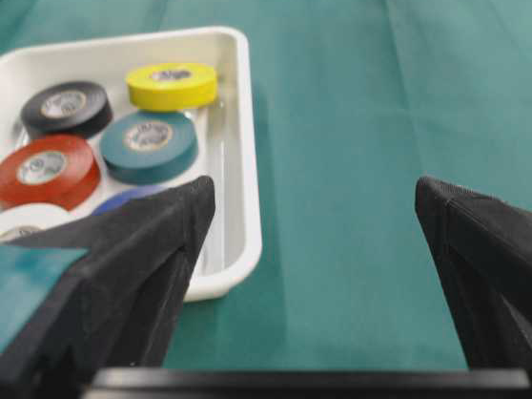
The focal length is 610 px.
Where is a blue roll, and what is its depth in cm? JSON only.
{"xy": [147, 148], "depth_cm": 47.5}
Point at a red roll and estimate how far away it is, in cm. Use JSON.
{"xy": [53, 170], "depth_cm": 44.8}
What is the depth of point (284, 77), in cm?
55.5
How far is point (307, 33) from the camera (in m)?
0.615
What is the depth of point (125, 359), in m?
0.125
